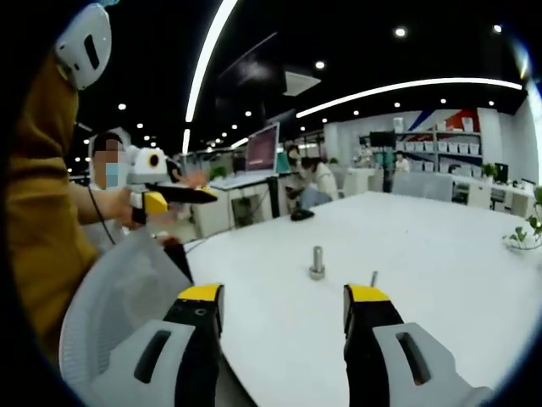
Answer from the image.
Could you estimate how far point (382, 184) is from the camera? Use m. Depth: 3.146 meters.
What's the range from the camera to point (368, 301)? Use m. About 0.079 meters from the camera.
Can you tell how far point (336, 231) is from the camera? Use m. I'd say 0.560 meters.
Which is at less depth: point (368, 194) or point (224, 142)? Point (368, 194) is nearer the lens.
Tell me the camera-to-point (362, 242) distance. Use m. It's 0.457 meters away.
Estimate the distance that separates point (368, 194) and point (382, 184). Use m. About 2.626 meters, straight-line.
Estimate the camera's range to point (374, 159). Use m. Roughly 3.359 meters.
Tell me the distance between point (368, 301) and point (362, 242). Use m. ~0.425 meters
